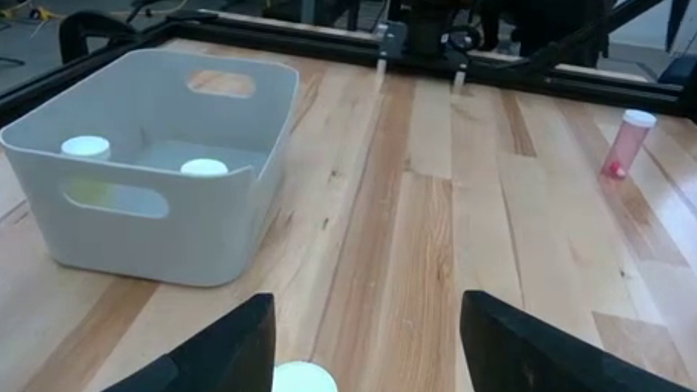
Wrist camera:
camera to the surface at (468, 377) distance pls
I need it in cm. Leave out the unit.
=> 26.8
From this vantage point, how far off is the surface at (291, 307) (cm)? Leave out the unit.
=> 29.6
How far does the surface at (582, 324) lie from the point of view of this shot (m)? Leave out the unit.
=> 0.315
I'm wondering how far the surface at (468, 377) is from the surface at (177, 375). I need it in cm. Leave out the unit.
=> 23.3
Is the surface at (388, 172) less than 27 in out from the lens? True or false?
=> true
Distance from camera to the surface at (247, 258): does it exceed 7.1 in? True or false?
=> true
